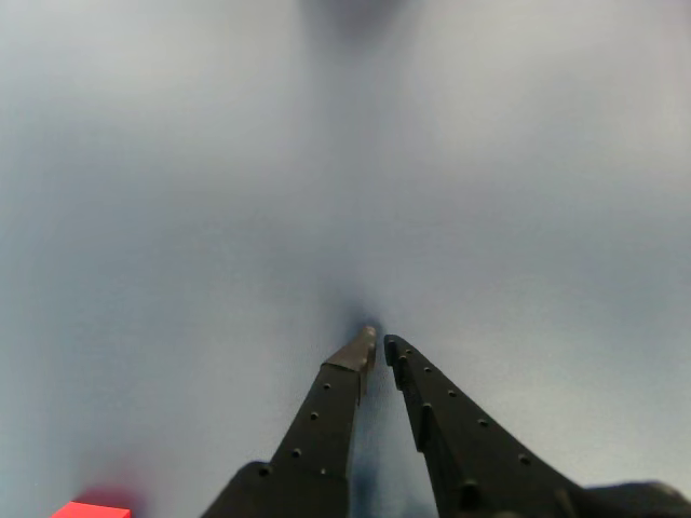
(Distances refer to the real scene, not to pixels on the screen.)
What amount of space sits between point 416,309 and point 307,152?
0.103 meters

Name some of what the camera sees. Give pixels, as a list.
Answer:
- red cube [92, 509]

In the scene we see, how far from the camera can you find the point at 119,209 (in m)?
0.149

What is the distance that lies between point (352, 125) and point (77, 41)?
6.79 inches

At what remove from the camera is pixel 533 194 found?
0.139 meters

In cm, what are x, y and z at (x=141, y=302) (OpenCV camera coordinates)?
(-10.8, 2.4, 14.7)

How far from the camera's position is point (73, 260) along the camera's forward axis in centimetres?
15.0

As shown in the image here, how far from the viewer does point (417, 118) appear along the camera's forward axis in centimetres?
14.2

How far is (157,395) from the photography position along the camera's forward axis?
0.145m

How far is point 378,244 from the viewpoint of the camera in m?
0.141

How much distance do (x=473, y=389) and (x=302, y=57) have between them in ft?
0.658

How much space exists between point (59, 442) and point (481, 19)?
1.091ft

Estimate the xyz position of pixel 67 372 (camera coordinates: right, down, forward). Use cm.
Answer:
(-15.3, 6.4, 14.8)

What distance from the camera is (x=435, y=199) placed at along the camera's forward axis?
141 mm

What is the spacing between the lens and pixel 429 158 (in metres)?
0.141
